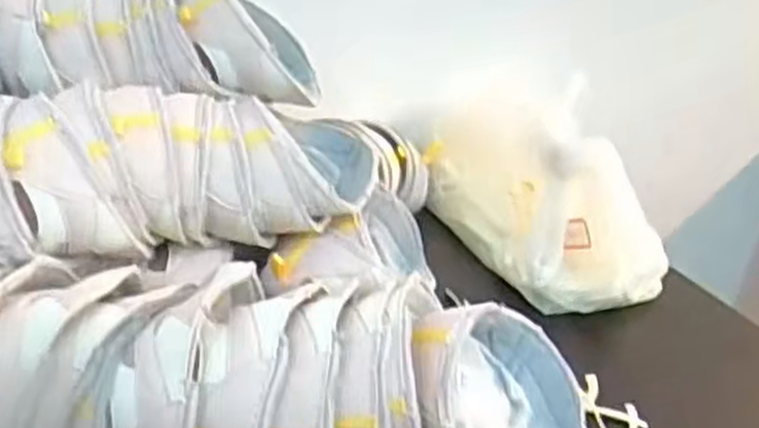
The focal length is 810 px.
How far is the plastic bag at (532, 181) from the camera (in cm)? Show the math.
Opposite edges: (487, 96), (593, 312)
True span ≈ 22.0 cm
Span in the image = √((593 − 487)² + (312 − 96)²) = 241 px
Distance from the camera = focal length × true span ÷ span in the image = 810 × 22.0 ÷ 241 = 73.9 cm
